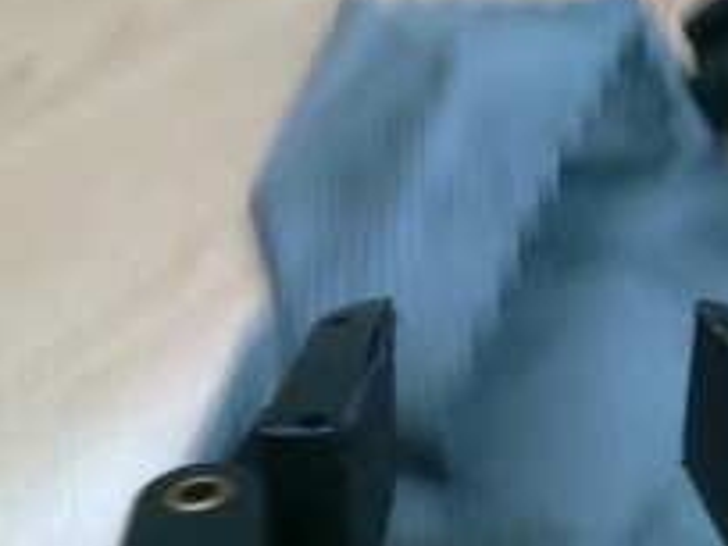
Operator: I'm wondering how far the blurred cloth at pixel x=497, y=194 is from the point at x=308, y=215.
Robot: approximately 1.9 inches
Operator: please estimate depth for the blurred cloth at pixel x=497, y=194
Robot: approximately 7.5 inches
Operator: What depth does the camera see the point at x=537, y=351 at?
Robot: approximately 7.1 inches
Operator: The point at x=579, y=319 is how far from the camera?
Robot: approximately 7.3 inches
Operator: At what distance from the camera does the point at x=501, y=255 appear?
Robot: approximately 7.2 inches
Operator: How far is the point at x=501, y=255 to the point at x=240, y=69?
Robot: approximately 4.3 inches
